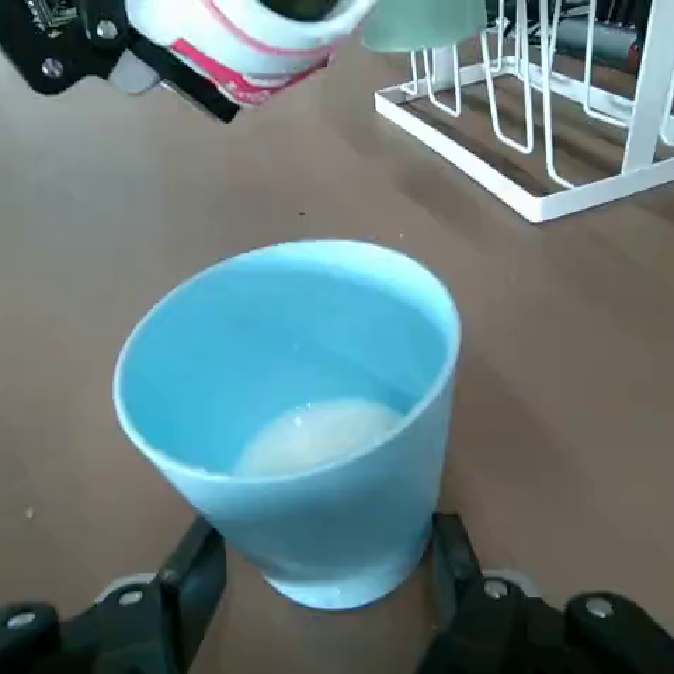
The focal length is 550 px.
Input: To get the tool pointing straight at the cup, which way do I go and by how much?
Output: 0.015 m to the left and 0.027 m up, roughly.
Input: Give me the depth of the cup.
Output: 0.173 m.
